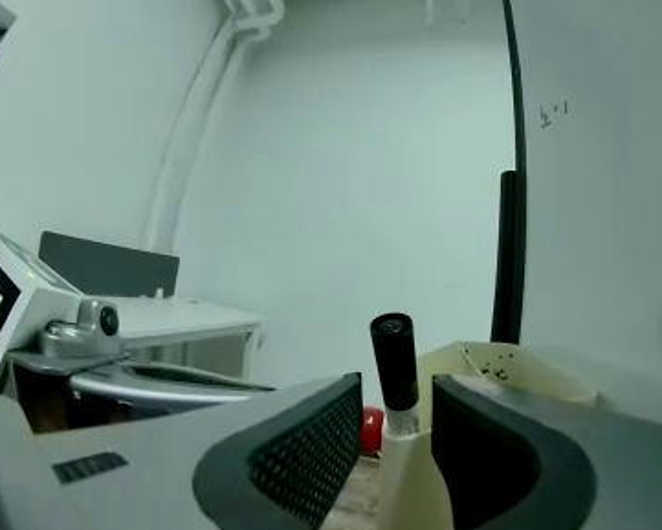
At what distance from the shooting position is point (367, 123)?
161.1cm

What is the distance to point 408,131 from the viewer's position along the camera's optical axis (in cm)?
153.1

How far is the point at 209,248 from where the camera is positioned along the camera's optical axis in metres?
1.94

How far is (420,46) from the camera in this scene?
1.51 meters

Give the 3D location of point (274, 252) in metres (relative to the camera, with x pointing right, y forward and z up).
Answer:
(-0.363, 1.783, 0.078)

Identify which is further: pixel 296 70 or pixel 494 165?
pixel 296 70

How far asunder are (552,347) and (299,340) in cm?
167.0

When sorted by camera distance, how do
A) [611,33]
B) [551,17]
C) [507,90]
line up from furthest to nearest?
[507,90]
[551,17]
[611,33]

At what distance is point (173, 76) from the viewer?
1.53m

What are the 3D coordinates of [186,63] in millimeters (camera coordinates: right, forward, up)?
(-1070, 1576, 1342)

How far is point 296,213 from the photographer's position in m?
1.74

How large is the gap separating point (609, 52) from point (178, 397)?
282 mm

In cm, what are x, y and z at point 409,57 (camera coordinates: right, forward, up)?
(49.4, 153.4, 142.5)

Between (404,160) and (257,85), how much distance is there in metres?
1.32

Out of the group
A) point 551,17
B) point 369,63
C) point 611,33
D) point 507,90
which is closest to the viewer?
point 611,33

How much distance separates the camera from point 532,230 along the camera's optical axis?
191 mm

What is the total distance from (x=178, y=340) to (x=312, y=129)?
1448mm

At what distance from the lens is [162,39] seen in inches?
52.89

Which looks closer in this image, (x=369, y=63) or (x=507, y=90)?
(x=507, y=90)

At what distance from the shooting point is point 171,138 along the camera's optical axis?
5.524ft

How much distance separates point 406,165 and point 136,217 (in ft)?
5.65

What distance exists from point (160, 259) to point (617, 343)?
2.02m
